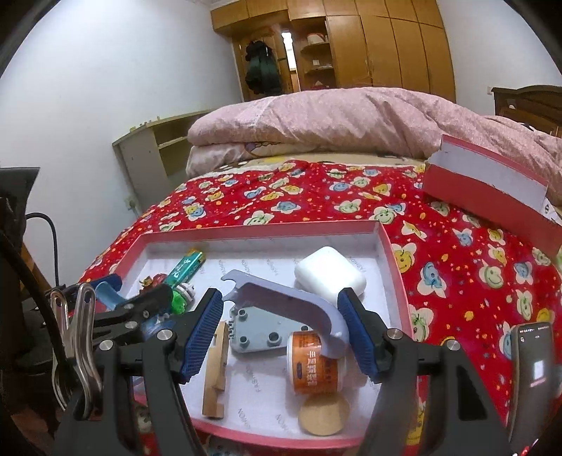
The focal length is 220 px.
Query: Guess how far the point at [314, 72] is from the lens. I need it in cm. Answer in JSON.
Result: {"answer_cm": 238.6}
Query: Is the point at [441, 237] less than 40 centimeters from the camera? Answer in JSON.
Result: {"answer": true}
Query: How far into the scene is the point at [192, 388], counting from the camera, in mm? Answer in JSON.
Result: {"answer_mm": 123}
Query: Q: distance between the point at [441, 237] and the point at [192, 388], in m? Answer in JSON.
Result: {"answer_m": 0.282}
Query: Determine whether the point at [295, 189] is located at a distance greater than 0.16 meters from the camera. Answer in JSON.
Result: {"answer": true}
